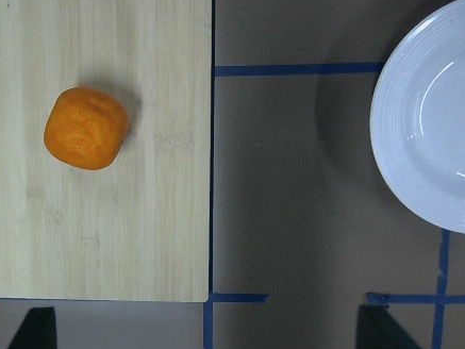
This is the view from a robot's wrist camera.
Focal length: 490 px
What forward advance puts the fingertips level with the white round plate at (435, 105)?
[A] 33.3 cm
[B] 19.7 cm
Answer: [A] 33.3 cm
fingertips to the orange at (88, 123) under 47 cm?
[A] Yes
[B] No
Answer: [A] Yes
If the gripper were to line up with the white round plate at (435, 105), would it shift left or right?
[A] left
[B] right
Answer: [B] right
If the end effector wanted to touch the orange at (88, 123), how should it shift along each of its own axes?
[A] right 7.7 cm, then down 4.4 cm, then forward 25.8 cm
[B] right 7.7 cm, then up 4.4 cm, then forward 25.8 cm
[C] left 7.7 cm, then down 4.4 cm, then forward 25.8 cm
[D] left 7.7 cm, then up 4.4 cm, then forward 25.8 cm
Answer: [D] left 7.7 cm, then up 4.4 cm, then forward 25.8 cm
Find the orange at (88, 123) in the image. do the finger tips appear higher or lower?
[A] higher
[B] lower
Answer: [B] lower
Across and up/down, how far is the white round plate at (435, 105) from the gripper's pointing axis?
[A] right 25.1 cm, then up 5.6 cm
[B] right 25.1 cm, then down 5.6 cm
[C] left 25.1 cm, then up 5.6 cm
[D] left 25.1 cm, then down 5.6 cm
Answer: [A] right 25.1 cm, then up 5.6 cm
